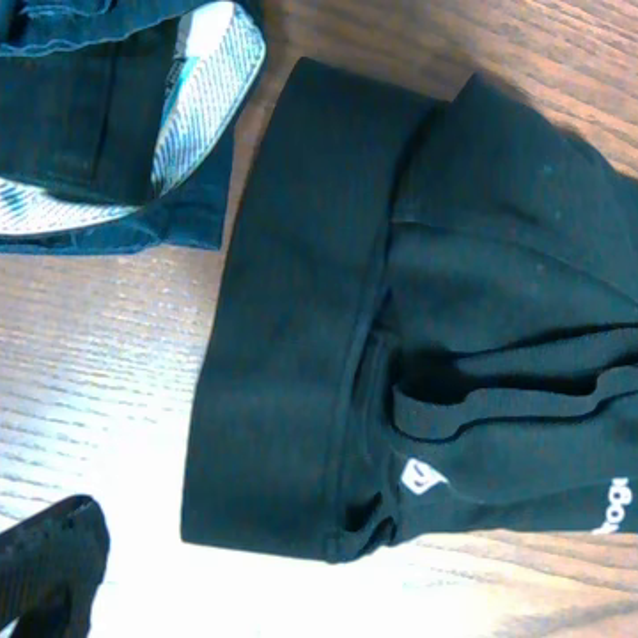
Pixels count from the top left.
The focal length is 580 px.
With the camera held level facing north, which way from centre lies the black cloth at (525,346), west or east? east
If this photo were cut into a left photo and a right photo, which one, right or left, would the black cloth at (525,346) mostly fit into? right
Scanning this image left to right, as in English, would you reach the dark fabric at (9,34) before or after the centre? before
